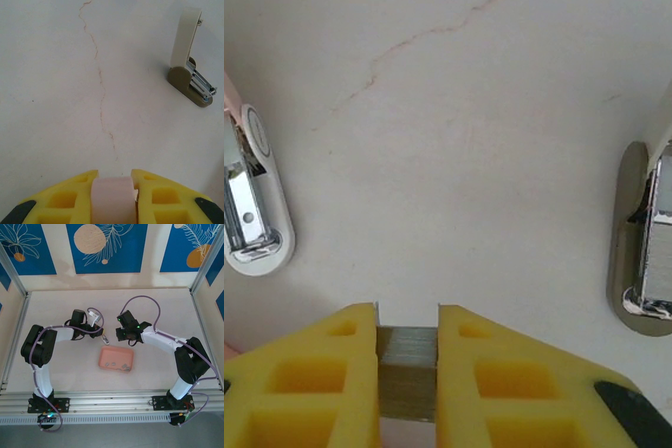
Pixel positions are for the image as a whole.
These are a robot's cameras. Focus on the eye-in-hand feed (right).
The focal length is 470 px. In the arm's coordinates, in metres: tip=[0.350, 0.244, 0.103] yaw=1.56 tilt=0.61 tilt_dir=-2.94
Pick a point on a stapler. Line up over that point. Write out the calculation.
Stapler: at (666, 236)
Spot straight below the gripper: (410, 330)
Gap right in the picture ≈ 0.075 m
Gap up in the picture ≈ 0.019 m
Picture right, in the arm's axes = (cos(yaw), sin(yaw)) = (cos(1.56), sin(1.56)) = (0.011, 1.000)
Picture up, in the arm's axes = (-sin(yaw), cos(yaw)) = (-1.000, 0.011)
Move = gap right × picture right + gap up × picture up = 0.075 × (0.011, 1.000) + 0.019 × (-1.000, 0.011) = (-0.018, 0.075) m
Target = tip + move = (0.350, 0.244) + (-0.018, 0.075) = (0.332, 0.319) m
Length of the move = √((-0.018)² + 0.075²) = 0.077 m
Lined up already (within 0.02 m)? 0.077 ≥ 0.02, so no
